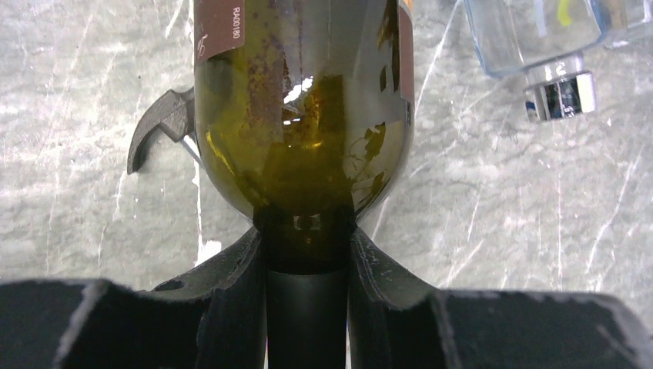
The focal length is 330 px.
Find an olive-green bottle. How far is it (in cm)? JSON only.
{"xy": [305, 92], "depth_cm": 8.5}
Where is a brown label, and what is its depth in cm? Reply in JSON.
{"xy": [229, 40], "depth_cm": 8.6}
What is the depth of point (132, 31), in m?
0.173
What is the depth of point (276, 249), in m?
0.107
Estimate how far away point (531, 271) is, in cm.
27.5
